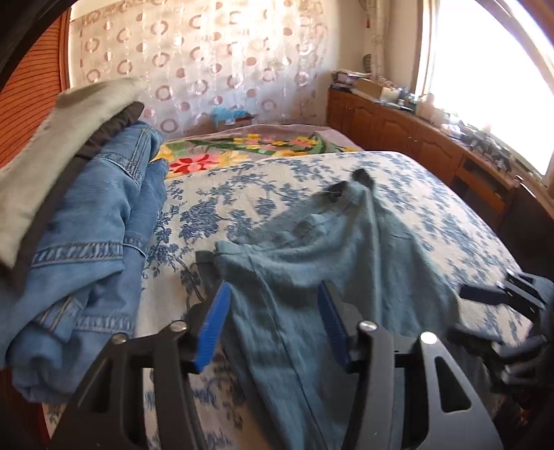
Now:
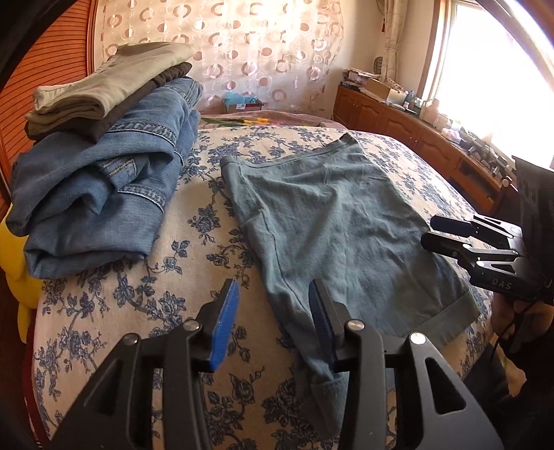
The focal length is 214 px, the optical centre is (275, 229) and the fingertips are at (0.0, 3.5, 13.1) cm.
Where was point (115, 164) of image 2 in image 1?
[52, 314]
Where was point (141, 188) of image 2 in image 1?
[96, 318]
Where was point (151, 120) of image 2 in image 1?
[75, 238]
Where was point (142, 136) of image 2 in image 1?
[67, 271]
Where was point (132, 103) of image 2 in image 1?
[53, 205]
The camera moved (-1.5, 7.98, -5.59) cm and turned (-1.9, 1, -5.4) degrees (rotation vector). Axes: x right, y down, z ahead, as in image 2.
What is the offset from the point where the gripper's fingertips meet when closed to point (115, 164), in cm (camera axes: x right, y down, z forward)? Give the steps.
Same point in image 1: (52, 314)
Lens distortion: too large to triangulate
Depth by eye: about 11.5 cm
Right of the camera: about -11.4 cm
Down from the camera: about -4.6 cm
Offset = (right, down, depth) - fingertips = (-11.4, -4.6, 11.5) - (0.0, 3.5, 13.1) = (-11.4, -8.1, -1.6) cm
Is that point where the fingertips would close? no
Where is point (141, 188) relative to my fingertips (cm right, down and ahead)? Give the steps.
Same point in image 1: (96, 318)
Lens distortion: too large to triangulate
Depth by eye: about 15.1 cm
Right of the camera: about -11.3 cm
Down from the camera: about -3.4 cm
Offset = (right, down, depth) - fingertips = (-11.3, -3.4, 15.1) - (0.0, 3.5, 13.1) = (-11.3, -6.9, 2.0) cm
Is that point where the fingertips would close? no
